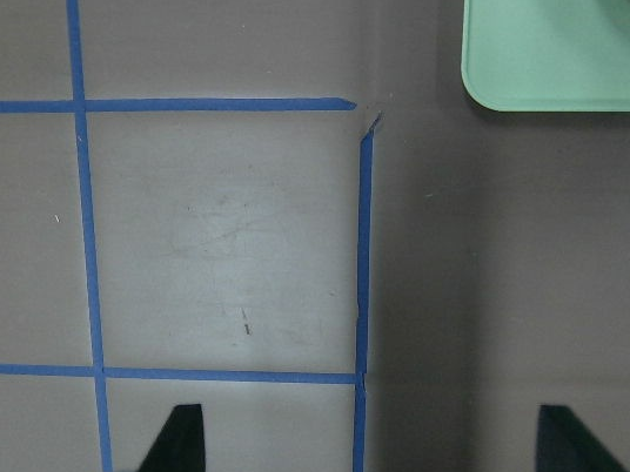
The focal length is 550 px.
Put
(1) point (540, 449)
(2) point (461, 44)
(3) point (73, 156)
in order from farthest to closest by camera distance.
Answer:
(3) point (73, 156) > (2) point (461, 44) > (1) point (540, 449)

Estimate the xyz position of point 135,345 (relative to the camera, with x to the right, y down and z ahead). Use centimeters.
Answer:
(-16.3, 10.0, 50.1)

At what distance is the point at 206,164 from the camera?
1.528 feet

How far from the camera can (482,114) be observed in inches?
17.44

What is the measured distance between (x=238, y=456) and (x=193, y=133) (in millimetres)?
299

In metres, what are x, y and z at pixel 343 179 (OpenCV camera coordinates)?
(0.024, -0.048, 0.460)

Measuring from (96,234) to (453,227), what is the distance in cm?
30.8

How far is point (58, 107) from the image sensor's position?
0.47 metres

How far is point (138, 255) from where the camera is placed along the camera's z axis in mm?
485

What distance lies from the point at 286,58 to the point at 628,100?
273mm

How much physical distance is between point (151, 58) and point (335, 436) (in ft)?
1.21

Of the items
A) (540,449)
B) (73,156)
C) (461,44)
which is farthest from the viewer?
(73,156)

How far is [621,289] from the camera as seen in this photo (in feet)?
1.50

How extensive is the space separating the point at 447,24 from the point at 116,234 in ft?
1.07

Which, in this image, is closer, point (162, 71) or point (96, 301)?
point (162, 71)

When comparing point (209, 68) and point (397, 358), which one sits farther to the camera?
point (397, 358)

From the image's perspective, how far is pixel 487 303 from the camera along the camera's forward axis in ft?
1.54

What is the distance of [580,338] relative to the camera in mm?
469

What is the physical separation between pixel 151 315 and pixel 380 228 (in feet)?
0.72

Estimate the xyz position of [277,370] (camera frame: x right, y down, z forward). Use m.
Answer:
(-0.033, 0.122, 0.495)

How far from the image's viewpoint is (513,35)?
430mm

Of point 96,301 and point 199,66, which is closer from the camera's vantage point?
point 199,66

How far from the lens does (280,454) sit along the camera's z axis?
0.51 m
